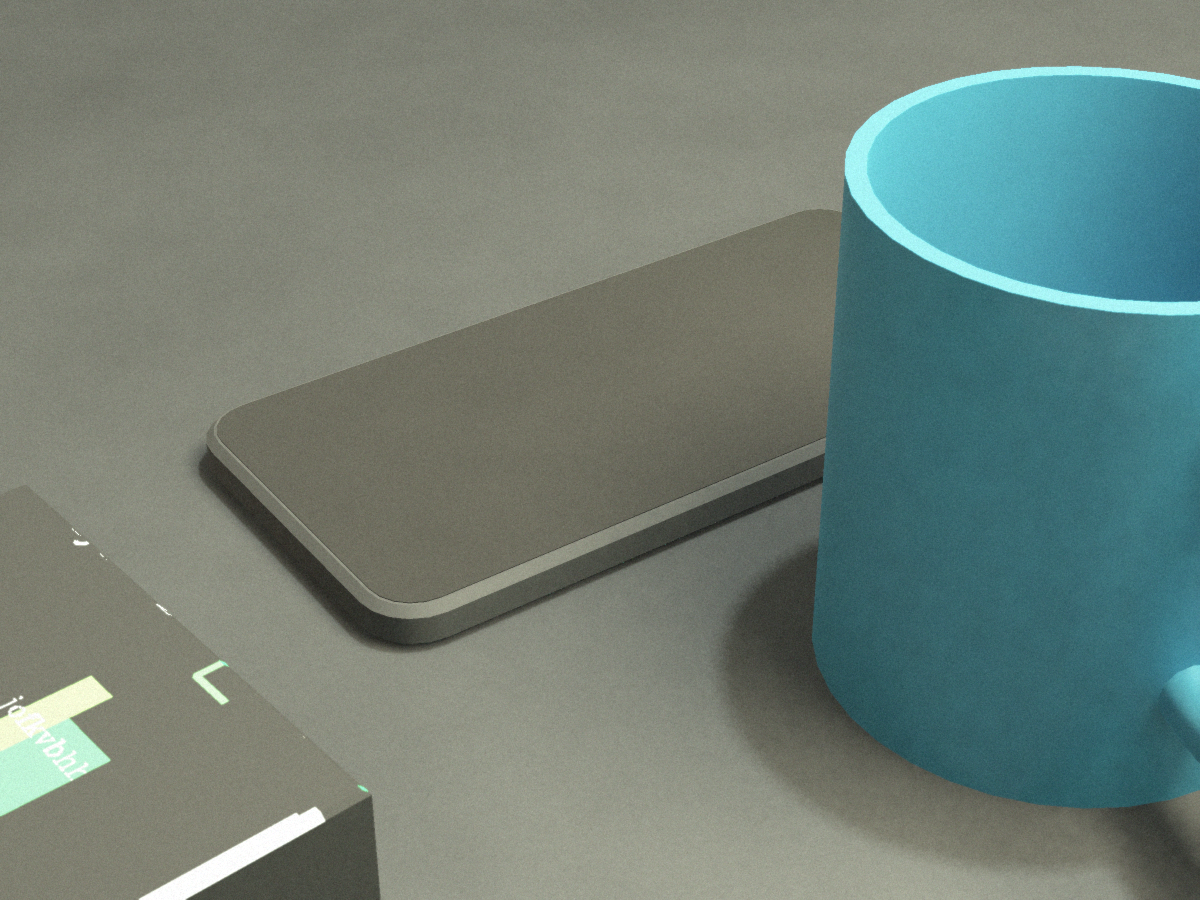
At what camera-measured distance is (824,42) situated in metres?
0.534

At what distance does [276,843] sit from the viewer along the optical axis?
9.62 inches

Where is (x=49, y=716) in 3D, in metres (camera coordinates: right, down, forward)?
(-0.068, 0.033, 0.262)

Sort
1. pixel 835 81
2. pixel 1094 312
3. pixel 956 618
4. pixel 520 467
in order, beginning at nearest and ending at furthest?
1. pixel 1094 312
2. pixel 956 618
3. pixel 520 467
4. pixel 835 81

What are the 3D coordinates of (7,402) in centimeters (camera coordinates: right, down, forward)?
(-11.1, -0.9, 39.4)

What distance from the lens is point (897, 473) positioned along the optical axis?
11.39 inches

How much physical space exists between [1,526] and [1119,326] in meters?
0.154

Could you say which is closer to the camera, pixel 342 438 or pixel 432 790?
pixel 432 790

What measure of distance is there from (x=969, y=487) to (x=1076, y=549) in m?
0.016

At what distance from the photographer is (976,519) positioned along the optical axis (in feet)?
0.926

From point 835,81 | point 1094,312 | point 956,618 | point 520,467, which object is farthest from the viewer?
point 835,81

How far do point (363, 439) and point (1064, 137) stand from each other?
130 millimetres

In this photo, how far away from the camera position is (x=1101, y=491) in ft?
0.896

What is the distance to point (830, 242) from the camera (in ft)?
1.405

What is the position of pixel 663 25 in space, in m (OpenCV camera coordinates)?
(0.016, -0.109, 0.543)

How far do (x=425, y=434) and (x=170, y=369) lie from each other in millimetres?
63

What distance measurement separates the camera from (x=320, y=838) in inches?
9.79

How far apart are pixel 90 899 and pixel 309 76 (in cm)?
31.4

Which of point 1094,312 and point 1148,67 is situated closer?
point 1094,312

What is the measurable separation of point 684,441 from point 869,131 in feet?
0.275

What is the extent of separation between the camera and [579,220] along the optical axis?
45.4 cm

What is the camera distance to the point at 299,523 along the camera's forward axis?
34.8cm

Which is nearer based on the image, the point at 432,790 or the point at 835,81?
the point at 432,790
